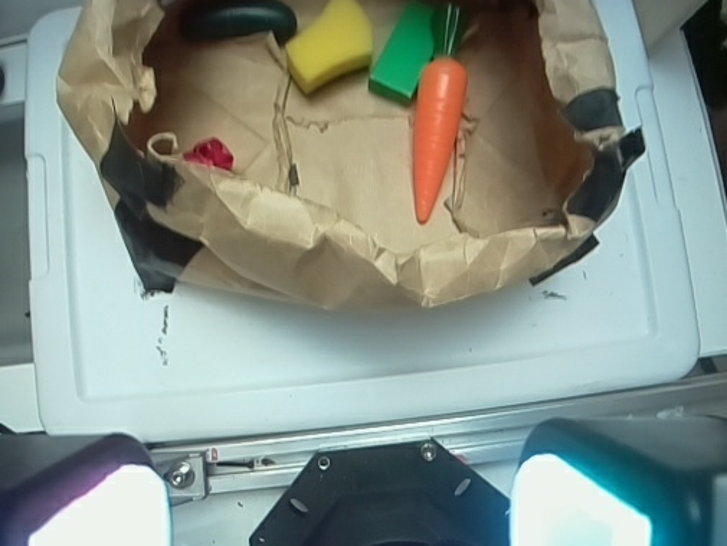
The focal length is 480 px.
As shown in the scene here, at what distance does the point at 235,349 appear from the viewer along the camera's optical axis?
26.5cm

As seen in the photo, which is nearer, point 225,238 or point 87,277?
point 225,238

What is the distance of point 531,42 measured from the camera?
0.284 meters

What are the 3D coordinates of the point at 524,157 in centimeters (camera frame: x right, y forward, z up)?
(9.4, 28.6, 6.7)

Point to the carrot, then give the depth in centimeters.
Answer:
[436,130], 27.5 centimeters

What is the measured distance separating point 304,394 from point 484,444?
0.348ft

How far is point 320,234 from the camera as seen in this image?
0.541ft

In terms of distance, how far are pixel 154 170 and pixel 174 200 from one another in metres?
0.013

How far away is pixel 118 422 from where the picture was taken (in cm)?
25.6

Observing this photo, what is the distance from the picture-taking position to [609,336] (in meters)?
0.279

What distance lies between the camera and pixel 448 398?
0.881 ft

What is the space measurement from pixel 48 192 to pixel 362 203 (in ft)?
0.627

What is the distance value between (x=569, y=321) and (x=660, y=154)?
0.381 ft

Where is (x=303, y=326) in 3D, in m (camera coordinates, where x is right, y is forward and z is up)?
(-0.034, 0.269, -0.030)

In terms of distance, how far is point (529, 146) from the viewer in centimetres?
28.6

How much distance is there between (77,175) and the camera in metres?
0.272

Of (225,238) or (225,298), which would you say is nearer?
(225,238)
